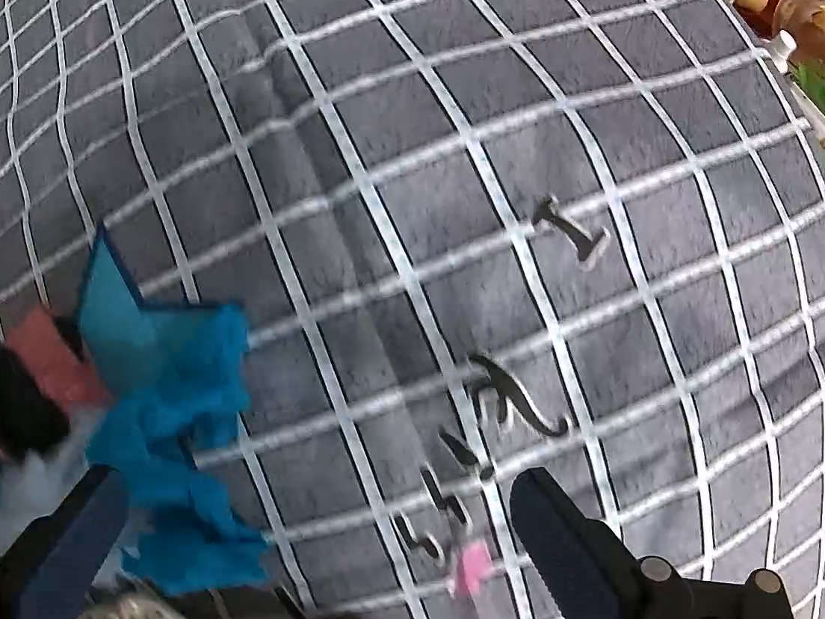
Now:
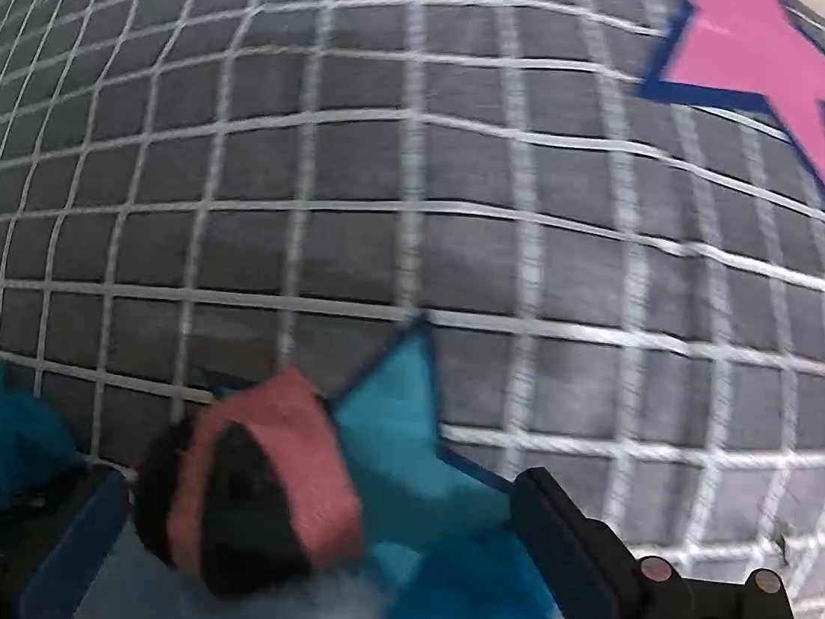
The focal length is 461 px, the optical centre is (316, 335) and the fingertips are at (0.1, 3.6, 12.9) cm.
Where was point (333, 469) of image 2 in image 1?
[67, 356]
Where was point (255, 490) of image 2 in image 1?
[14, 393]
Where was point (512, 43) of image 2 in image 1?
[114, 22]
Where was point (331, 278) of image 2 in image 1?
[51, 237]
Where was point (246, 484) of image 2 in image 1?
[7, 392]
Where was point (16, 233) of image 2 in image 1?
out of view
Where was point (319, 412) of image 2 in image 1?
[55, 326]
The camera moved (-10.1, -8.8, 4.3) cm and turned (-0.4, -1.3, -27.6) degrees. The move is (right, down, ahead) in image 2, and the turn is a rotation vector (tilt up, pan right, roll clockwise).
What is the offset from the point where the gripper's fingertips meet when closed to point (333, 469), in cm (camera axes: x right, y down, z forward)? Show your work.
In image 1: (67, 356)
Lens distortion: too large to triangulate
Depth by eye: about 13.4 cm
Right of the camera = (x - centre x) * depth / focal length = (333 - 316) * 13.4 / 461 = 0.5 cm
Down from the camera = (y - centre y) * depth / focal length = (469 - 335) * 13.4 / 461 = 3.9 cm
Offset = (right, down, depth) - fingertips = (0.5, 3.9, 13.4) - (0.1, 3.6, 12.9) = (0.4, 0.3, 0.5) cm
Between the fingers? yes
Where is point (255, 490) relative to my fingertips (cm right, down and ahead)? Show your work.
In image 1: (14, 393)
Lens distortion: too large to triangulate
Depth by eye: about 12.3 cm
Right of the camera: about -1.7 cm
Down from the camera: about 4.3 cm
Offset = (right, down, depth) - fingertips = (-1.7, 4.3, 12.3) - (0.1, 3.6, 12.9) = (-1.8, 0.7, -0.6) cm
Between the fingers? yes
